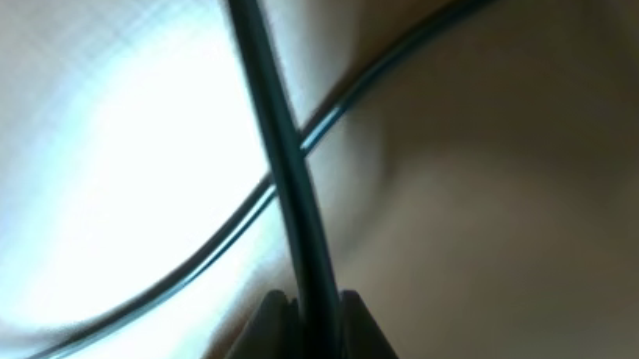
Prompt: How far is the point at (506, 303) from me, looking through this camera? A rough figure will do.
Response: Around 15 centimetres

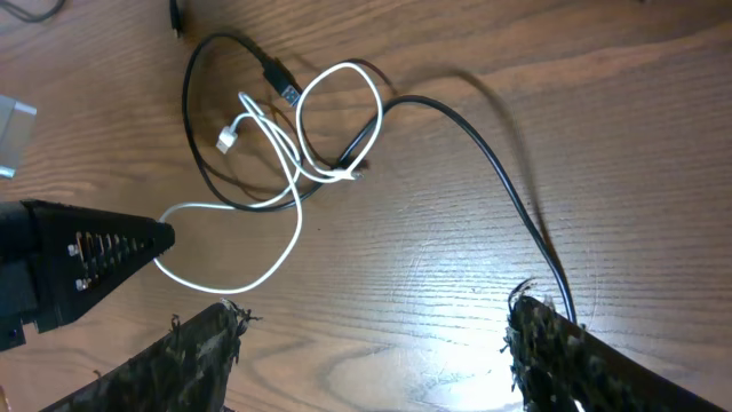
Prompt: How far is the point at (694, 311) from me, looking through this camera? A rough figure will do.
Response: Around 21 centimetres

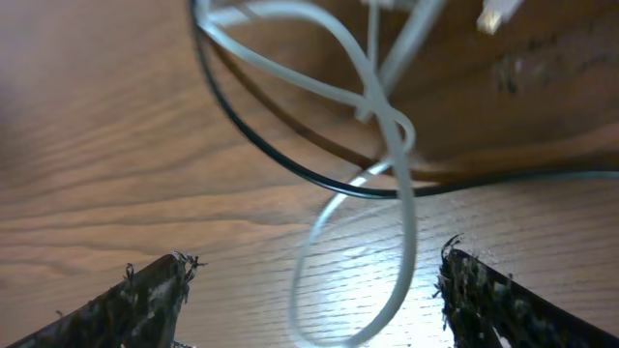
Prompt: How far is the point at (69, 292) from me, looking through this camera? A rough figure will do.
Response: Around 23 centimetres

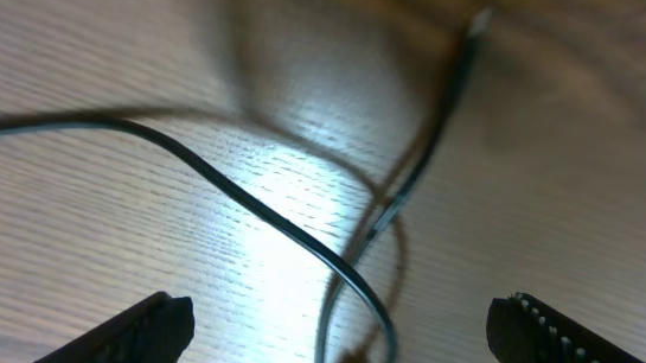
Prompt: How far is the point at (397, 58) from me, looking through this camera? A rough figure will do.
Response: Around 13 centimetres

